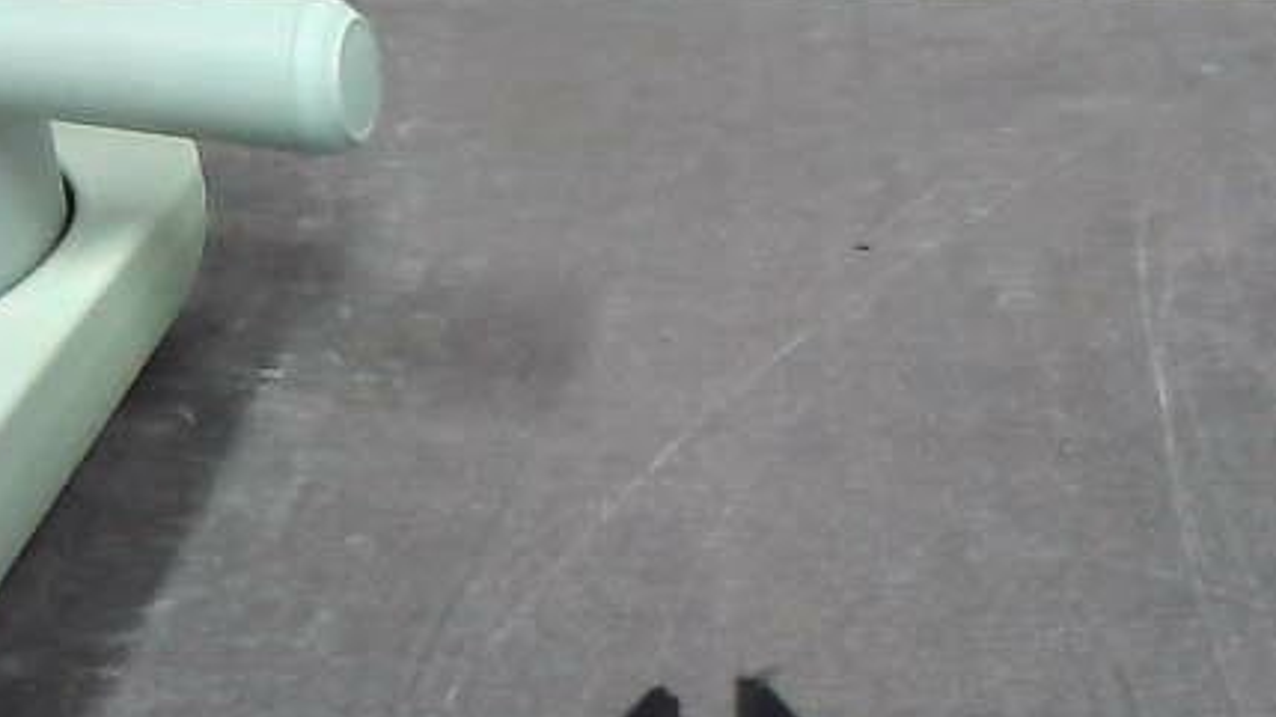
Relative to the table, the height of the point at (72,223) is 5.7 cm.
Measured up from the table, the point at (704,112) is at 0.0 cm.
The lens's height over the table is 21.0 cm.
